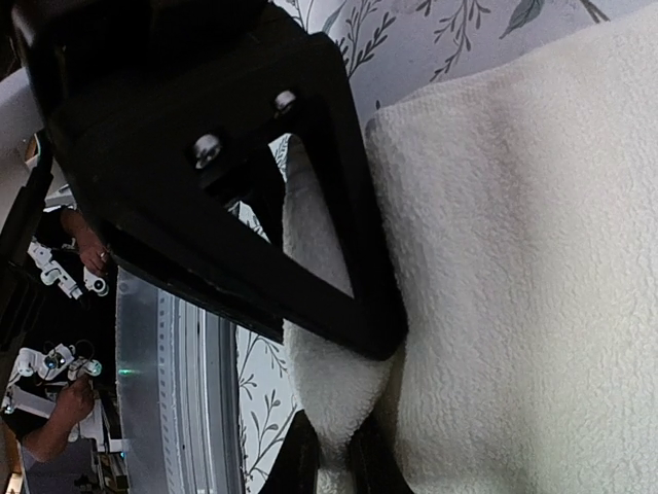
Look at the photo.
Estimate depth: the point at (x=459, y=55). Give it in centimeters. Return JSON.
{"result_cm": 9.5}
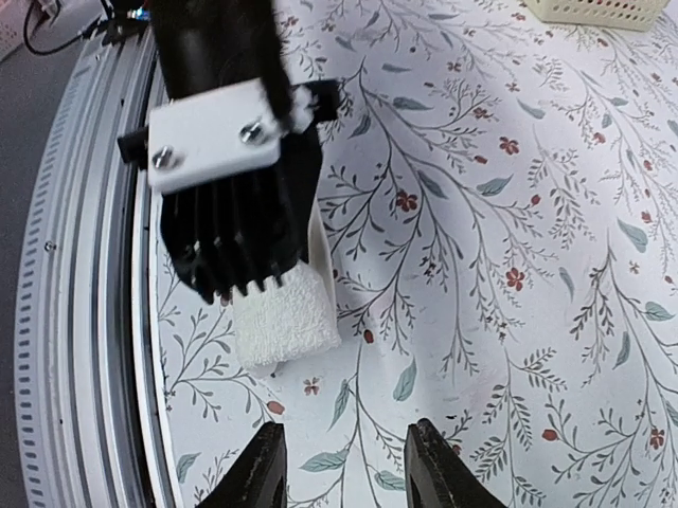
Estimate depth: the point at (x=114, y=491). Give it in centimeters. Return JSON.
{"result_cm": 18.3}
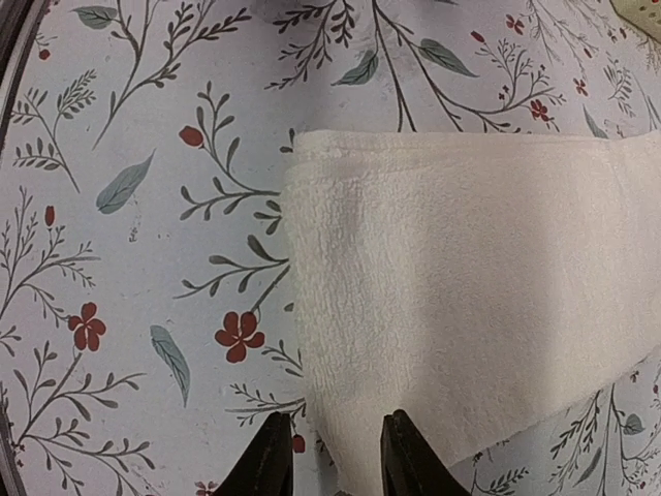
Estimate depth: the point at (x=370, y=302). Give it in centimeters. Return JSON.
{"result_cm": 12.0}
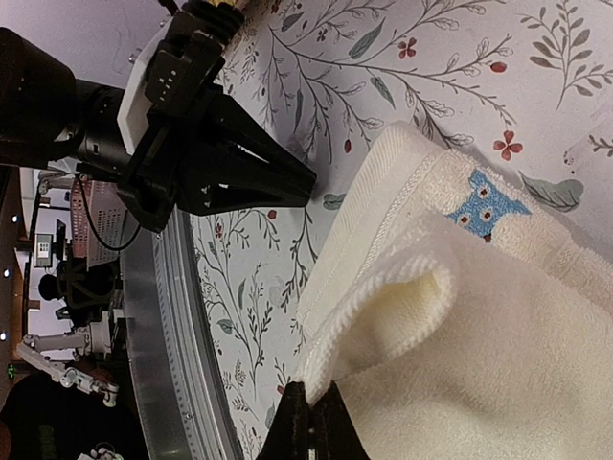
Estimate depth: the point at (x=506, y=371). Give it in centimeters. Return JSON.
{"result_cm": 8.7}
